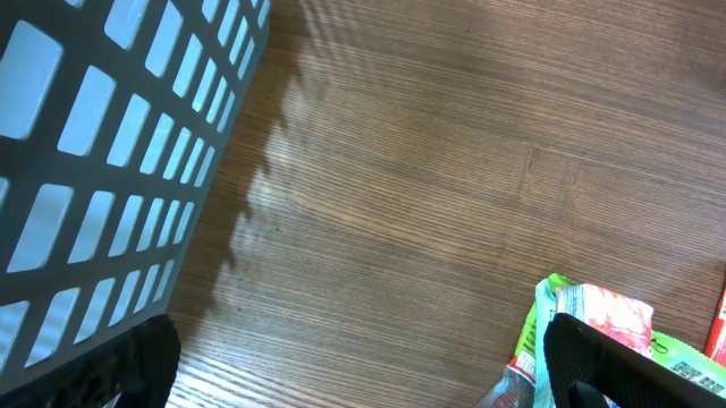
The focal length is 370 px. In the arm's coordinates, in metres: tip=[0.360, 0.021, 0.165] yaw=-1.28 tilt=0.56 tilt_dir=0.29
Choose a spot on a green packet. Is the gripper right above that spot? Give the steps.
Green packet: at (676, 356)
Spot straight below the gripper: (362, 275)
Offset right in the picture ≈ 0.217 m
Offset up in the picture ≈ -0.052 m
Picture right, in the arm's axes = (cos(yaw), sin(yaw)) = (cos(-1.28), sin(-1.28)) = (0.287, -0.958)
Picture up, in the arm's axes = (-sin(yaw), cos(yaw)) = (0.958, 0.287)
Move = offset right × picture right + offset up × picture up = 0.217 × (0.287, -0.958) + (-0.052) × (0.958, 0.287) = (0.012, -0.223) m
Target = tip + move = (0.360, 0.021) + (0.012, -0.223) = (0.372, -0.202) m
Length of the move = √(0.012² + (-0.223)²) = 0.223 m
Lined up (within 0.02 m)? 0.223 ≥ 0.02, so no
